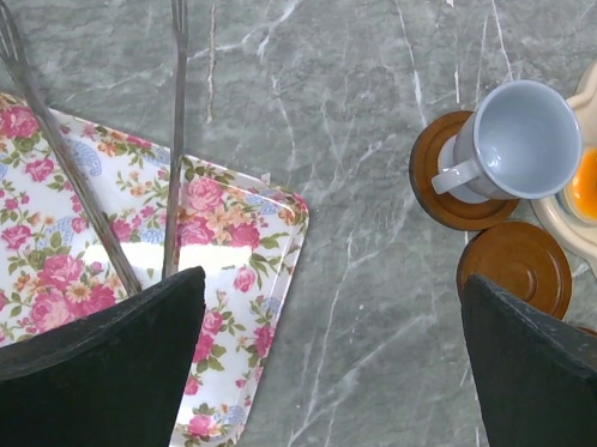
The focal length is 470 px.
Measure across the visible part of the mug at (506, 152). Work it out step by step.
Real span: about 8.2 cm
Edges: (502, 84), (509, 198)
Span in the image = sqrt((509 - 502)^2 + (198 - 84)^2) = 114 px
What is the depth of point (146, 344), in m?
0.109
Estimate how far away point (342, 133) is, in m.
0.413
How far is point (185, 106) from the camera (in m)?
0.389
